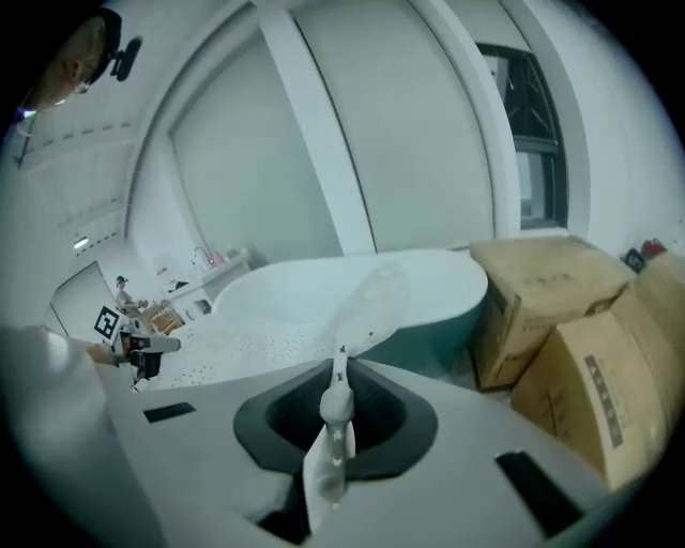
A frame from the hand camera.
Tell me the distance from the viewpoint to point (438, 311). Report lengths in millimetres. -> 430 mm.
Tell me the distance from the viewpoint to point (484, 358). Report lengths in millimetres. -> 556 mm.
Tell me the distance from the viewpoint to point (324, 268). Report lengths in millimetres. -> 1001 mm.
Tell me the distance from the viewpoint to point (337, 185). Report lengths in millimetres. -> 862 mm.
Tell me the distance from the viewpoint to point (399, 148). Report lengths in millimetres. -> 781 mm.
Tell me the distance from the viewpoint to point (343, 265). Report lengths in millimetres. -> 972 mm.
